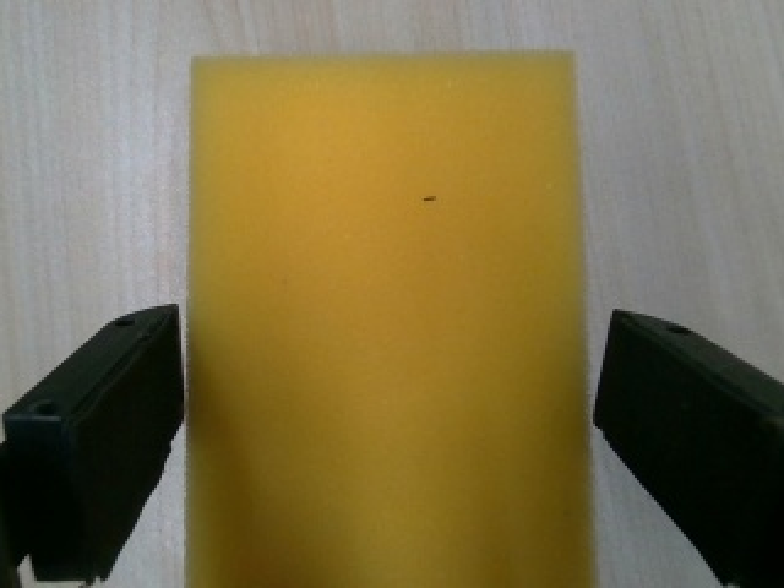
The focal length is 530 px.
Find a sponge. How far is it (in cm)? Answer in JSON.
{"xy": [385, 461], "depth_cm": 8.9}
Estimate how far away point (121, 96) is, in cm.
13.2
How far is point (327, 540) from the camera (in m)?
0.08
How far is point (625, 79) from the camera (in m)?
0.13
